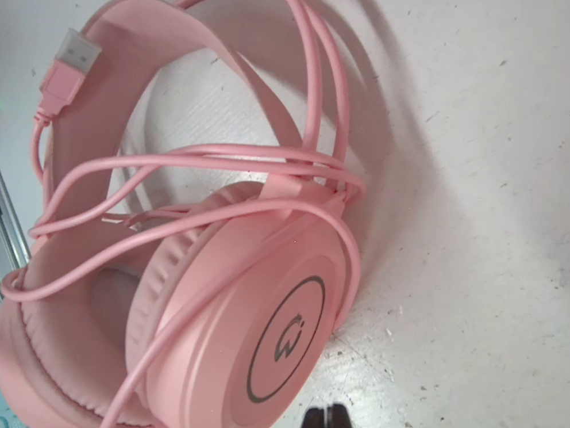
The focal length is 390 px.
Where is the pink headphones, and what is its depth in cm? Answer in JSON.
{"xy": [162, 330], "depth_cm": 11.8}
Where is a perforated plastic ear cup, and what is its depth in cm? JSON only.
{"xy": [59, 369], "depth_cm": 14.9}
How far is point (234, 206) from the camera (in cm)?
13.8
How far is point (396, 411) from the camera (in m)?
0.198
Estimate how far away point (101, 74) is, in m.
0.211
